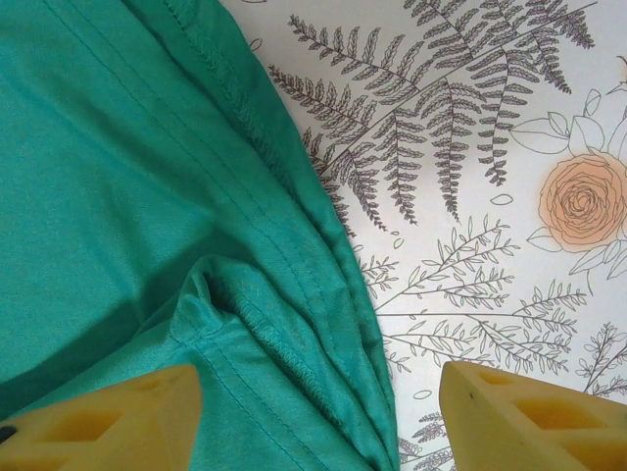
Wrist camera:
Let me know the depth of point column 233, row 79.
0.144 m.
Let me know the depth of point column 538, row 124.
0.154 m.
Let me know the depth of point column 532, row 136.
0.154 m.
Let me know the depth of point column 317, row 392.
0.160 m.
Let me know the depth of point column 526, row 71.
0.151 m.
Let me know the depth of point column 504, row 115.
0.153 m.
